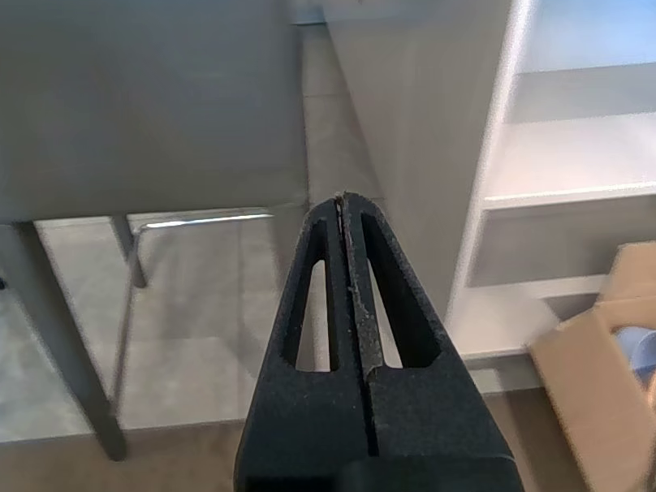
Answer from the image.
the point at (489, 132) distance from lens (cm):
59
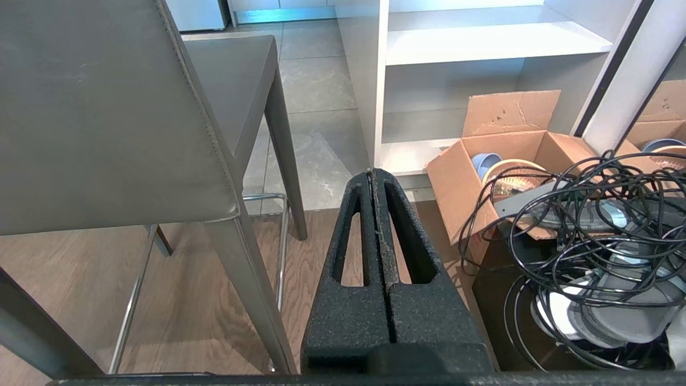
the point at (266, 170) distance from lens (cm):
122
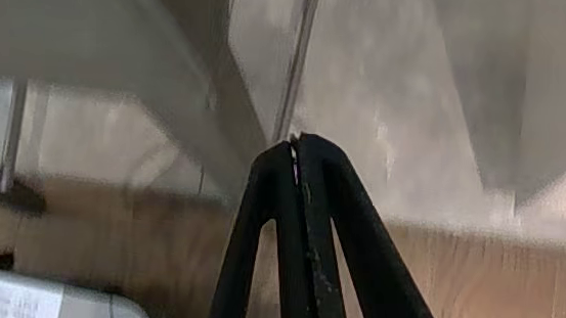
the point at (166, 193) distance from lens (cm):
81
